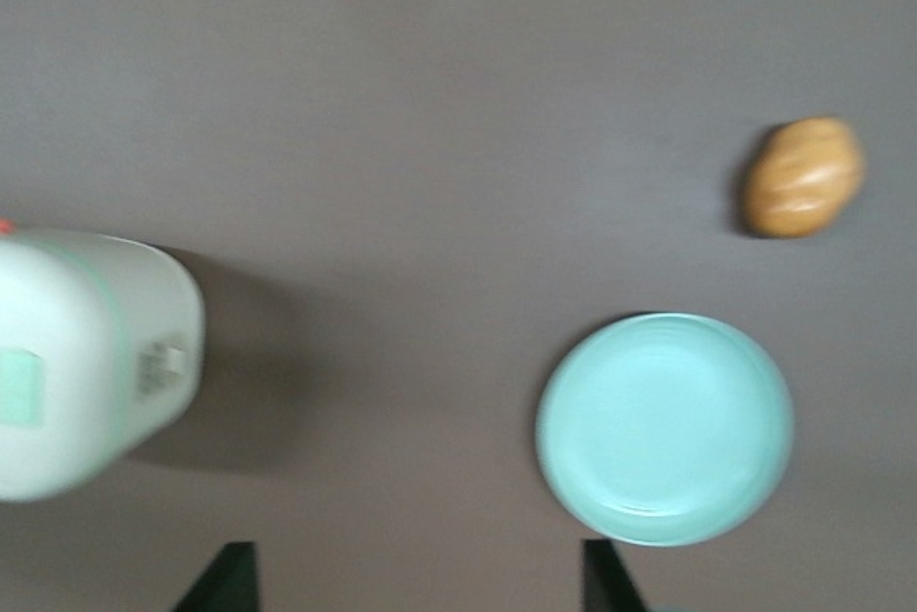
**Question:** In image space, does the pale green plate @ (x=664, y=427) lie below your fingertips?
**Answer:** no

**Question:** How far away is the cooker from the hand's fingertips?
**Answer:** 30.5 cm

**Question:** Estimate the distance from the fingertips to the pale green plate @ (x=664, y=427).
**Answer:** 41.0 cm

